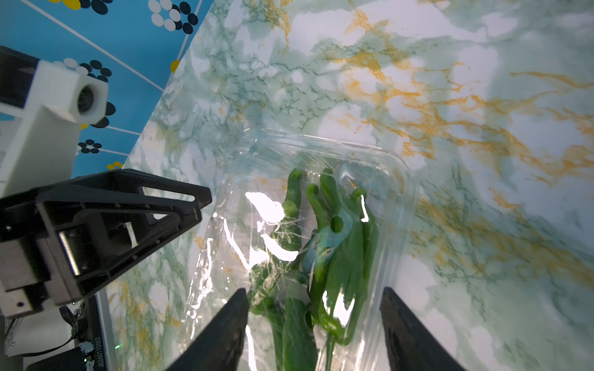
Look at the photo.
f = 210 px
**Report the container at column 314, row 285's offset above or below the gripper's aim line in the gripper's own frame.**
It's 3.1 centimetres down in the gripper's frame.

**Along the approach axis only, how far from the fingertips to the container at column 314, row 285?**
Estimated 3.2 centimetres.

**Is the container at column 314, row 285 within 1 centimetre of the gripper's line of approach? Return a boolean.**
false

